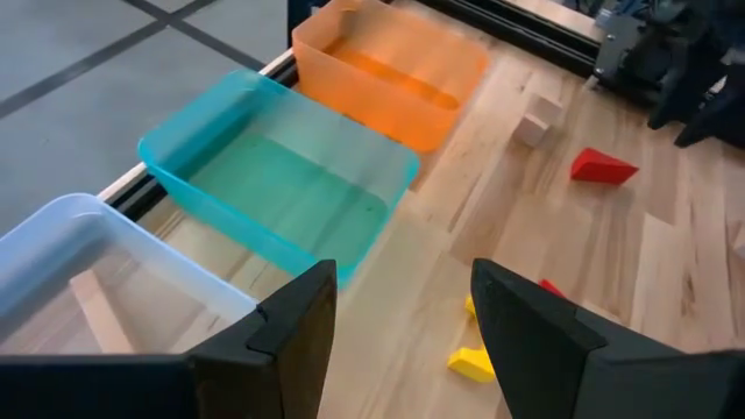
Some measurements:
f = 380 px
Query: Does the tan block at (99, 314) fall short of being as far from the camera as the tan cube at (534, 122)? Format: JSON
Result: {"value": "yes"}
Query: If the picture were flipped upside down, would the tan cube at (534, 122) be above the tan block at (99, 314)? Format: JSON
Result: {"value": "no"}
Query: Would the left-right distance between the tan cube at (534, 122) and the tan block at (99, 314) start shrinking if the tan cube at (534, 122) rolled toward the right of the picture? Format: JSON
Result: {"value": "no"}
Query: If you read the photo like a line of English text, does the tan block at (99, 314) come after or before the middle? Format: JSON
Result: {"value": "before"}
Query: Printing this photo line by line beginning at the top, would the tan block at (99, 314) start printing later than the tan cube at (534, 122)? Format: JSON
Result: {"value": "yes"}
